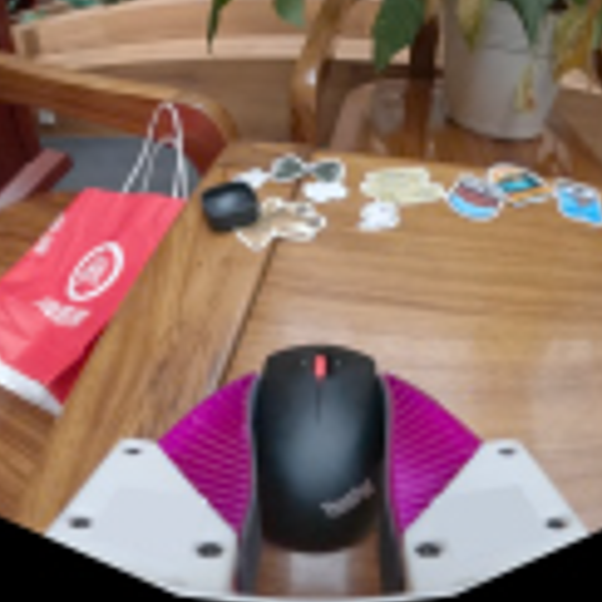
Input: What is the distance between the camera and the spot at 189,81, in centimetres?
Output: 128.3
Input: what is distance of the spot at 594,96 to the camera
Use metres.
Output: 1.073
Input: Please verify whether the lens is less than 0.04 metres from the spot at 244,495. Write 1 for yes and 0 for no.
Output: 0
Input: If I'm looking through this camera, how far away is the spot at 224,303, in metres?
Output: 0.261
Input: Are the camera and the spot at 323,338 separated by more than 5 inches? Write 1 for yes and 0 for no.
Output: 1
